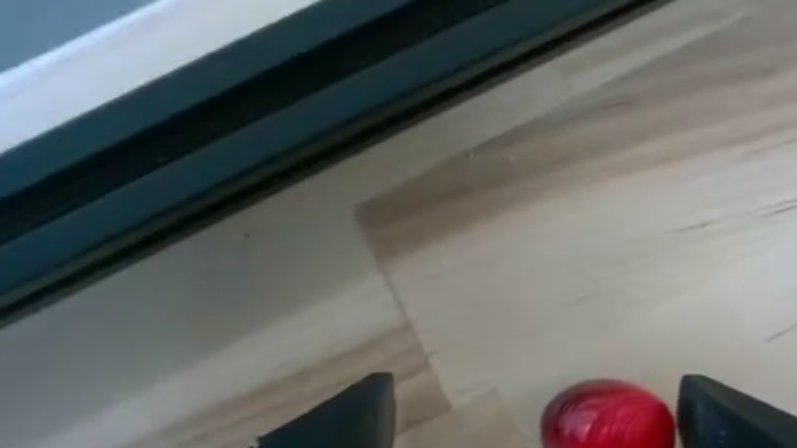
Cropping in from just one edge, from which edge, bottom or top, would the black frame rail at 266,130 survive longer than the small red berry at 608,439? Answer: Bottom
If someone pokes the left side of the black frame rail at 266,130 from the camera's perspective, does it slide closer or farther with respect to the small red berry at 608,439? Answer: Closer
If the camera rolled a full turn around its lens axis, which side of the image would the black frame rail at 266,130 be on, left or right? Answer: Left
